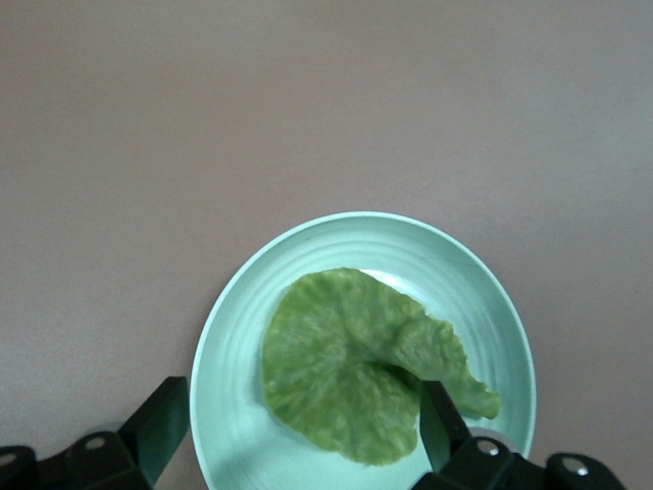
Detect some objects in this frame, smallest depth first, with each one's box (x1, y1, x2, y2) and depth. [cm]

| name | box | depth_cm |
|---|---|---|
| mint green plate | [190, 212, 536, 490] | 21.2 |
| green lettuce leaf | [262, 268, 500, 465] | 23.0 |

